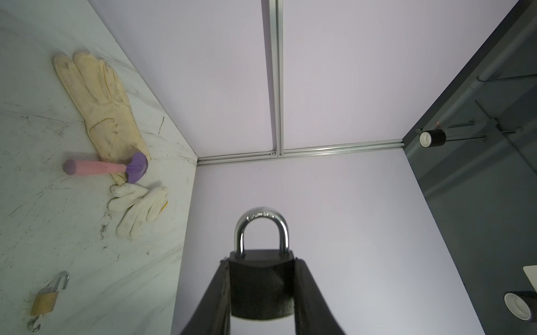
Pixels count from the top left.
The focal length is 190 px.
Which horizontal direction in the image must a gripper holding the silver shackle go to deliver it to the brass padlock at [47, 296], right or left?
a) right
b) left
Answer: b)
When passing the silver shackle over to the brass padlock at [47, 296], does the object travel rightward in the photo?
a) yes
b) no
Answer: b)
Suppose someone stood far beyond both objects, looking straight back toward the camera. Which would be nearer to them, the brass padlock at [47, 296] or the black padlock at [261, 270]?
a) the black padlock
b) the brass padlock
Answer: b)
